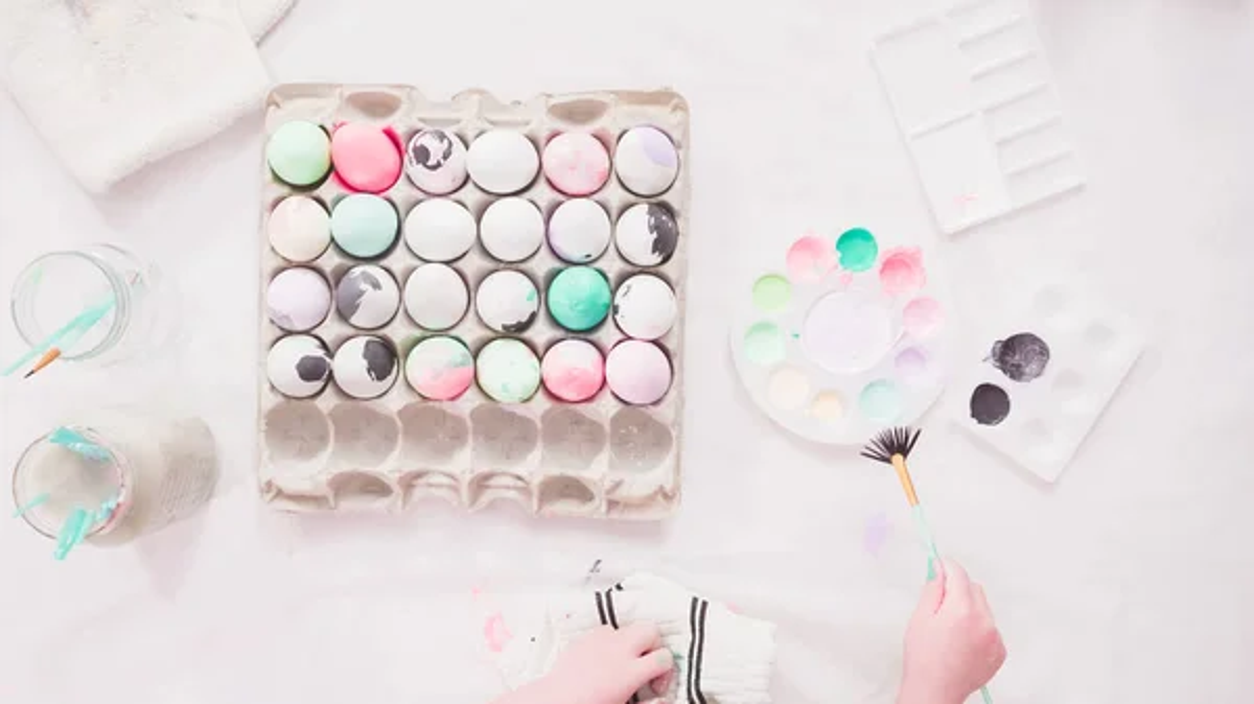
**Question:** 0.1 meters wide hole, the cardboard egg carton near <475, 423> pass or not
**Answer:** No

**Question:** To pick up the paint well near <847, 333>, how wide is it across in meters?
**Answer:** Approximately 0.06 meters

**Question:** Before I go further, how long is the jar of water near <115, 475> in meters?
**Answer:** Approximately 0.14 meters

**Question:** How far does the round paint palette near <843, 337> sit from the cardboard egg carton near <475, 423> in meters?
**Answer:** Approximately 0.27 meters

